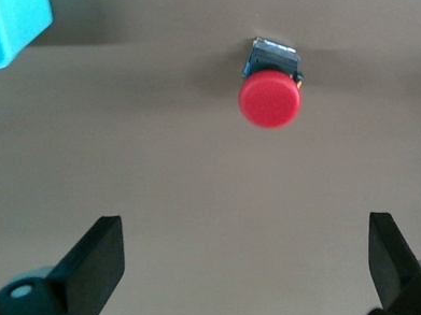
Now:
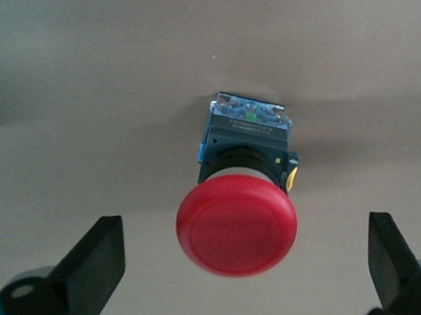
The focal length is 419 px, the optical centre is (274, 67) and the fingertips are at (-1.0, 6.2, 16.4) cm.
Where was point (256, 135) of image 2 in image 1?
[280, 61]
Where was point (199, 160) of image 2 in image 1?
[245, 73]
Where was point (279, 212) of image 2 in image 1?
[293, 94]
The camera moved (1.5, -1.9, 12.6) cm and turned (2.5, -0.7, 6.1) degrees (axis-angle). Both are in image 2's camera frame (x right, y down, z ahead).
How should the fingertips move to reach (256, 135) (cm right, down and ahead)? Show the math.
In image 1: (280, 61)
Lens distortion: small
Without the rotation = (280, 61) rotated by (-2.5, 0.7, -6.1) degrees = (285, 78)
Parallax in y = 78 - 135 = -57 px
Pixels from centre = 78 - 67 = 11 px
Depth = (focal length * move down - pixels from centre * move ahead) / parallax = (419 * (-1.9) - 11 * 12.6) / (-57) = (-796.1 - 138.6) / (-57) = -934.7 / (-57) = 16.4 cm
Right of the camera = (x - centre x) * depth / focal length = (256 - 274) * 16.4 / 419 = -0.7 cm
Down from the camera = (y - centre y) * depth / focal length = (135 - 67) * 16.4 / 419 = 2.7 cm
From the fingertips = (right, down, depth) - fingertips = (-0.7, 2.7, 16.4) - (-1.0, 6.2, 16.4) = (0.3, -3.5, 0.0) cm
Between the fingers? no
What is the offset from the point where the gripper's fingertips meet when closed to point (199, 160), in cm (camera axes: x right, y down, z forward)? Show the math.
In image 1: (245, 73)
Lens distortion: small
Without the rotation = (245, 73) rotated by (-2.5, 0.7, -6.1) degrees = (252, 94)
Parallax in y = 94 - 160 = -66 px
Pixels from centre = 94 - 67 = 27 px
Depth = (focal length * move down - pixels from centre * move ahead) / parallax = (419 * (-1.9) - 27 * 12.6) / (-66) = (-796.1 - 340.2) / (-66) = -1136.3 / (-66) = 17.2 cm
Right of the camera = (x - centre x) * depth / focal length = (199 - 274) * 17.2 / 419 = -3.1 cm
Down from the camera = (y - centre y) * depth / focal length = (160 - 67) * 17.2 / 419 = 3.8 cm
From the fingertips = (right, down, depth) - fingertips = (-3.1, 3.8, 17.2) - (-1.0, 6.2, 16.4) = (-2.1, -2.4, 0.8) cm
Between the fingers? no
